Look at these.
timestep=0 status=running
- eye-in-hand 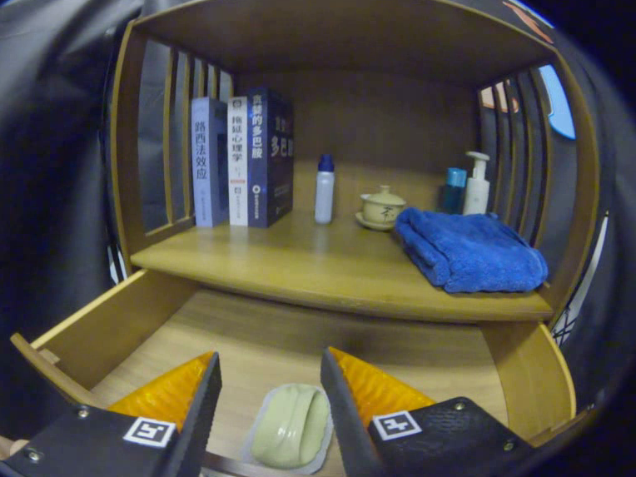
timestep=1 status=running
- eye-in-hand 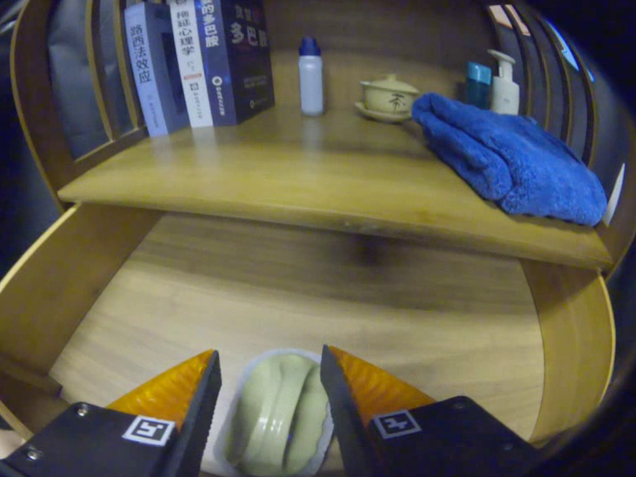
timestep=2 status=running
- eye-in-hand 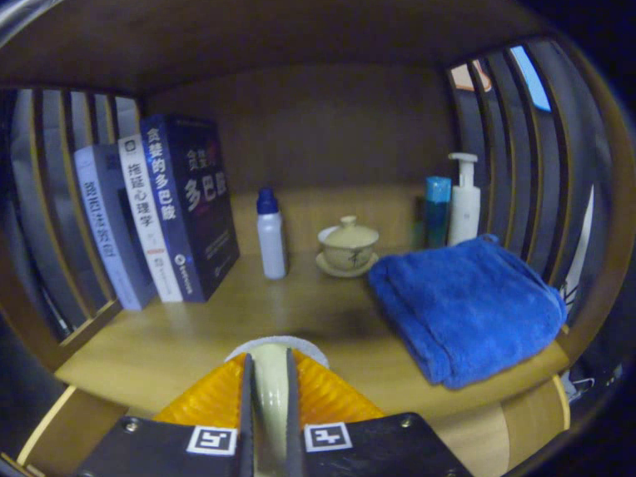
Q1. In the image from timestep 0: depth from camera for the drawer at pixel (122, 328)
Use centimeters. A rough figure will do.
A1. 24

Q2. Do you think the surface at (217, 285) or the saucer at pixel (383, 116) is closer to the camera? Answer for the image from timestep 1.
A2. surface at (217, 285)

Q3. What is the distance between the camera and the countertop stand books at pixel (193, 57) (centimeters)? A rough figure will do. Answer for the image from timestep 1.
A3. 23

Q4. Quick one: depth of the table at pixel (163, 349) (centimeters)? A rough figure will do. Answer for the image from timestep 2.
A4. 22

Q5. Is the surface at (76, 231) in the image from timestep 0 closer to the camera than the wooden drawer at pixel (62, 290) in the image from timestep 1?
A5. No.

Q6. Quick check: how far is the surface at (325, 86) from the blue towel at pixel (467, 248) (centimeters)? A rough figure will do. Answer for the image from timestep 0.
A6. 46

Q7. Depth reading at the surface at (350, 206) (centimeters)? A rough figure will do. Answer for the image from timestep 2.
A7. 44

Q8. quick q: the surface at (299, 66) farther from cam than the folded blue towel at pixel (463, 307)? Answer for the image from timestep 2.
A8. Yes.

